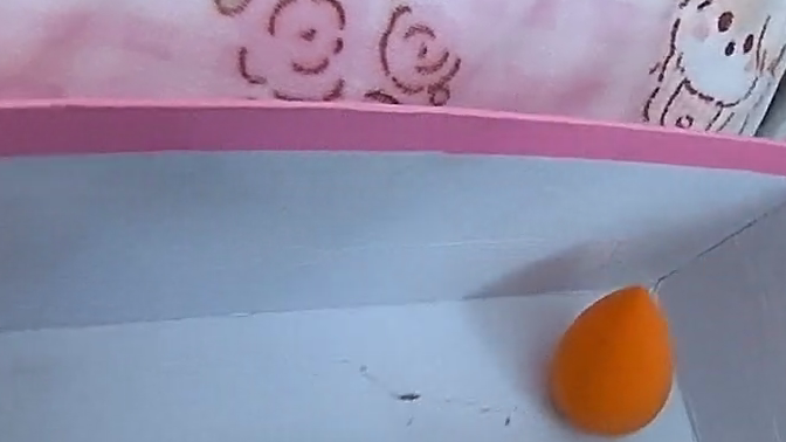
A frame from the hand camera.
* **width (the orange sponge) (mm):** 39
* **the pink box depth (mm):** 210
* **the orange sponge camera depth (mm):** 270
